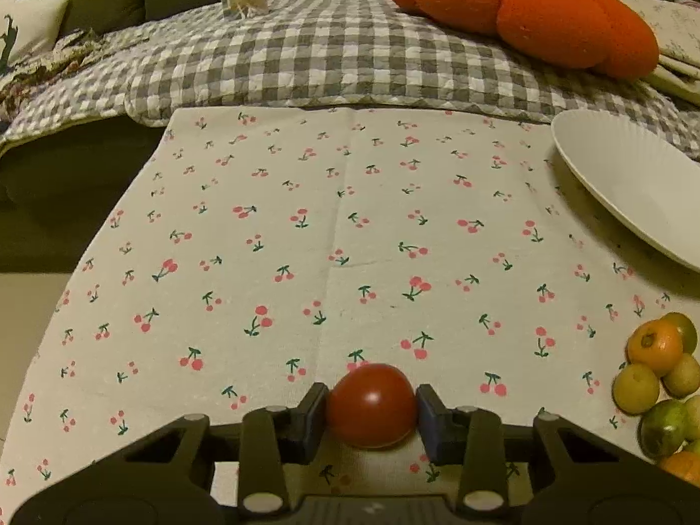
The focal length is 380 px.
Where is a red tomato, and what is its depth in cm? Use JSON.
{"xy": [372, 405], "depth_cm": 13.4}
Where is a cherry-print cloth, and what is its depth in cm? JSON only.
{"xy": [326, 228], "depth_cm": 23.5}
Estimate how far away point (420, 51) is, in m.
0.315
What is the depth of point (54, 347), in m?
0.174
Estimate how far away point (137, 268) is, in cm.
21.2
